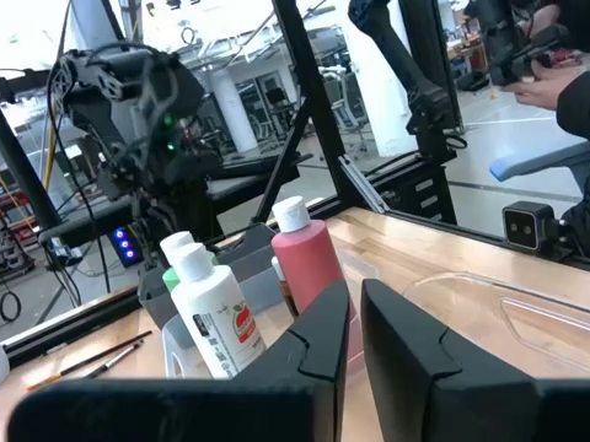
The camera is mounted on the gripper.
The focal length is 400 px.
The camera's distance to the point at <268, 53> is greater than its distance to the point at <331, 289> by 424.2 centimeters.
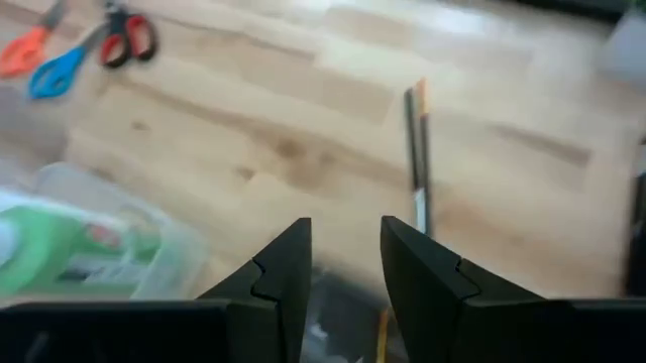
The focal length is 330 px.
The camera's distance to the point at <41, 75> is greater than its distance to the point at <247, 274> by 34.1 centimeters.
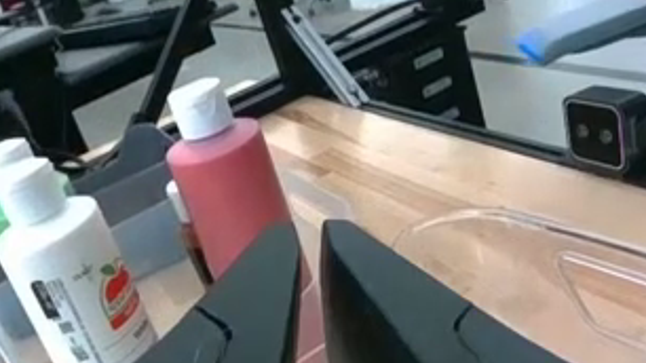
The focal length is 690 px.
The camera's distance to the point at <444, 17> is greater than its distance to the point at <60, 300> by 60.5 centimeters.
